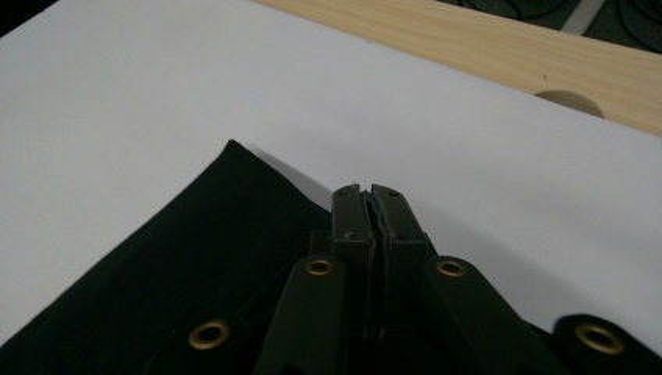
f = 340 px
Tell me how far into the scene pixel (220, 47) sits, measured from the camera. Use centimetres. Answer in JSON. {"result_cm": 30.9}
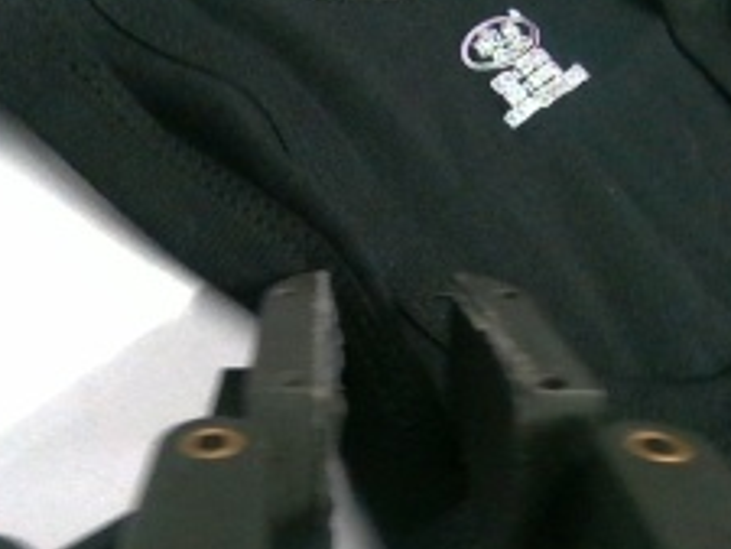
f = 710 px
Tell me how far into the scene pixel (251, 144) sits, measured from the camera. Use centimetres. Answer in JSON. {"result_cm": 10.1}
